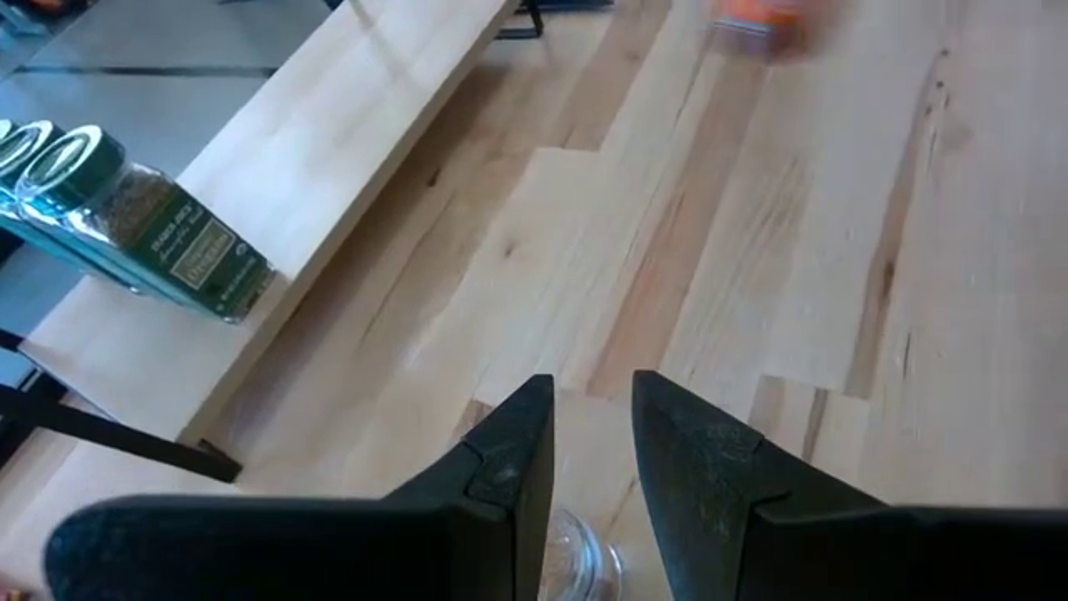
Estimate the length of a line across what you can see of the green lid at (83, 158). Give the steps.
Actual size ≈ 3.8 cm
Edge pixels: (41, 201), (107, 135)
Size in the image = sqrt((107 - 41)^2 + (201 - 135)^2) = 93 px
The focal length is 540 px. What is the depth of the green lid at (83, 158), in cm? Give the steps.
Depth = focal length * actual size / size in the image = 540 * 3.8 / 93 = 22.1 cm
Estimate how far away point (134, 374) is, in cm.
30.7
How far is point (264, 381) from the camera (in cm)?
33.6
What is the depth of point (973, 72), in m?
0.293
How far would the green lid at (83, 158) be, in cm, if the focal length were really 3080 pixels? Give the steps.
Depth = focal length * actual size / size in the image = 3080 * 3.8 / 93 = 125.8 cm
